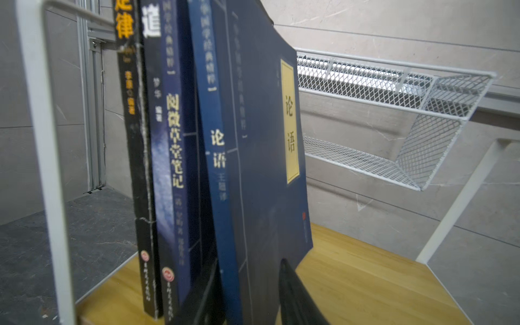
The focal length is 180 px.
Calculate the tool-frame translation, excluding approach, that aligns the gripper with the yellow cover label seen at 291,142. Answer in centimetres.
right 3.8 / up 3.2
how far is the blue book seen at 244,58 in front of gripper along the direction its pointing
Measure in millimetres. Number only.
35
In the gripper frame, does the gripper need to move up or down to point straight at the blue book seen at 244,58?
up
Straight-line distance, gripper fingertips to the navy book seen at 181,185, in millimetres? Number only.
52
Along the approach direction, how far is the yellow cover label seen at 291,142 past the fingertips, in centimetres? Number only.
8.3
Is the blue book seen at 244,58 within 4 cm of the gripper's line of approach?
nope
